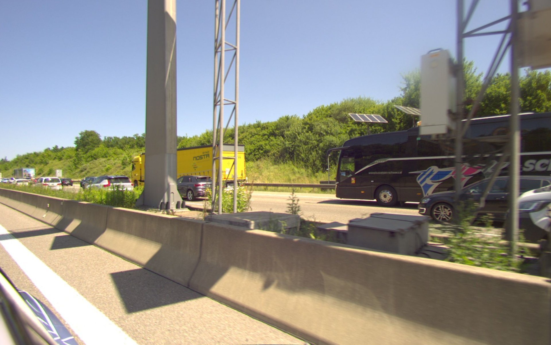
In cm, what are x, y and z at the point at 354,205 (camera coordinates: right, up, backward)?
(427, -167, -1461)

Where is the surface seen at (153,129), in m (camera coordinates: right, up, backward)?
(-2.68, 0.92, -6.53)

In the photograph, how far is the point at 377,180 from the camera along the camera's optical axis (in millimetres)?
13720

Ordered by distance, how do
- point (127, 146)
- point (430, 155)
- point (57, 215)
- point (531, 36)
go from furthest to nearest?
point (127, 146)
point (430, 155)
point (57, 215)
point (531, 36)

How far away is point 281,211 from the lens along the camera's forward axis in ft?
40.2

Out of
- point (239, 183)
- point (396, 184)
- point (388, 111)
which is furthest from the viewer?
point (388, 111)

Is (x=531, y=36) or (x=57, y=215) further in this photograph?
(x=57, y=215)

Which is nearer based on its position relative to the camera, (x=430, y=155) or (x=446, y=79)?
(x=446, y=79)

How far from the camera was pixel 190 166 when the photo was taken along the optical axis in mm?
24470

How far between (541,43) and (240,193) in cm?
446

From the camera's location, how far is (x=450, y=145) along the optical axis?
2860 mm

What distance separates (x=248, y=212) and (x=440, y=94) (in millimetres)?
10163

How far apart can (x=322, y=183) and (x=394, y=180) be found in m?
13.3

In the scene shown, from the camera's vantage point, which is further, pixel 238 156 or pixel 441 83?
pixel 238 156

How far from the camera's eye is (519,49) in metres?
2.60

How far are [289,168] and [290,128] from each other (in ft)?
17.2

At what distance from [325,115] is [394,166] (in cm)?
2303

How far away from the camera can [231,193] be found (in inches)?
226

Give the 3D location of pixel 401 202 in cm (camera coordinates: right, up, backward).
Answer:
(595, -136, -1310)

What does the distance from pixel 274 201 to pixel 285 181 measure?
13.4m

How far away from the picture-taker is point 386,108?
92.6ft

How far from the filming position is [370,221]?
945 cm

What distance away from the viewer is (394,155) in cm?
1319
